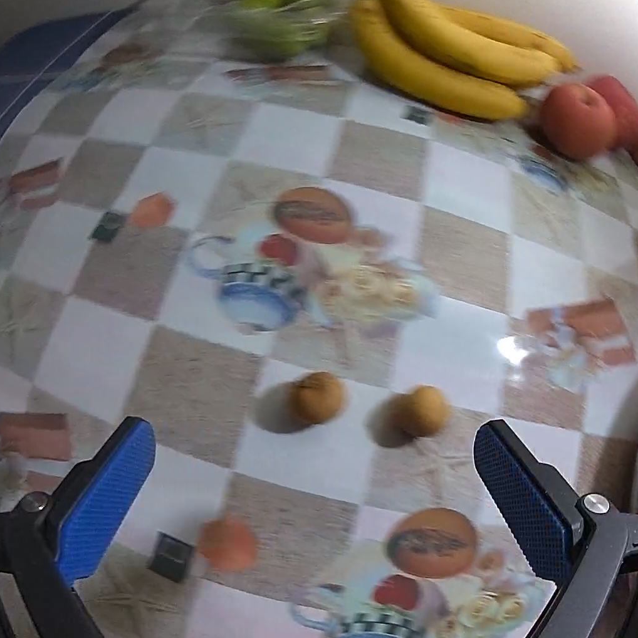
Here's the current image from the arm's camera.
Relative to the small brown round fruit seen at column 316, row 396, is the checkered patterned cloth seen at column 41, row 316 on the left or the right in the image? left
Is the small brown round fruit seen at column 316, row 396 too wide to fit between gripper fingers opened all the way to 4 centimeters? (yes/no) no
